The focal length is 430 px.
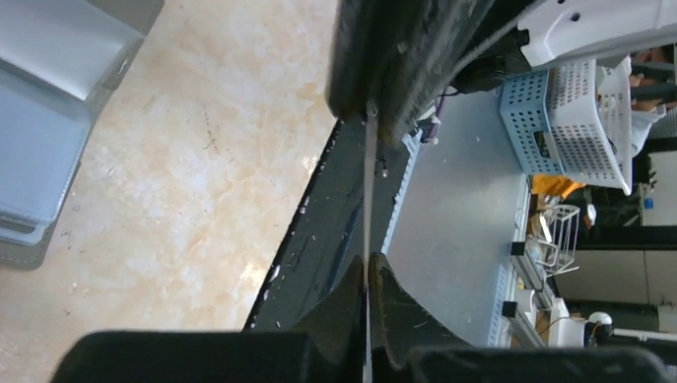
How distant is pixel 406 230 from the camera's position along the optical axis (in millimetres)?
485

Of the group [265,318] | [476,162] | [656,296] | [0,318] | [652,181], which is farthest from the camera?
[652,181]

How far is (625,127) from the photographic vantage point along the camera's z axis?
34.58 inches

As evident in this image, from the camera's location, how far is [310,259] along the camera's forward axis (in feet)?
1.19

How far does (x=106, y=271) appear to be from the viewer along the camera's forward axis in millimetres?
237

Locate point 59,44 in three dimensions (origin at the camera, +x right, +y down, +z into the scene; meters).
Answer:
(-0.128, -0.067, 0.207)

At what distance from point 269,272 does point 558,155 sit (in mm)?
680

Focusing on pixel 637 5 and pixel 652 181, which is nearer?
pixel 637 5

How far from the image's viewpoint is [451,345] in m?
0.07

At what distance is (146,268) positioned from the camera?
25.4 cm

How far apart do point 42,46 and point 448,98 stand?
0.50m

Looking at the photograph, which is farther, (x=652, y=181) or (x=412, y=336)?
(x=652, y=181)

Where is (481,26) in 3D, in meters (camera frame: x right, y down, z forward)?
(0.038, -0.043, 0.111)

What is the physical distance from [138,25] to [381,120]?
0.17m

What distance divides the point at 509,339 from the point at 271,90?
25.83 inches

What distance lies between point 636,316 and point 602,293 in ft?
1.30

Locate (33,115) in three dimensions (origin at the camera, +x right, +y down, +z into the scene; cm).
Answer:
(-13.8, -3.4, 20.3)

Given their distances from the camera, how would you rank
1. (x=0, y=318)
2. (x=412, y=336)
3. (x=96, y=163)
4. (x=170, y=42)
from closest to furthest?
(x=412, y=336) → (x=0, y=318) → (x=96, y=163) → (x=170, y=42)

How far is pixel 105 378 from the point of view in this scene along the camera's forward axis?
3.2 cm

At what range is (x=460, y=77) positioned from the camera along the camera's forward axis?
421 millimetres

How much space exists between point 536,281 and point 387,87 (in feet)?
2.86

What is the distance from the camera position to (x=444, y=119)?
59.3 centimetres

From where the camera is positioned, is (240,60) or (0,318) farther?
(240,60)
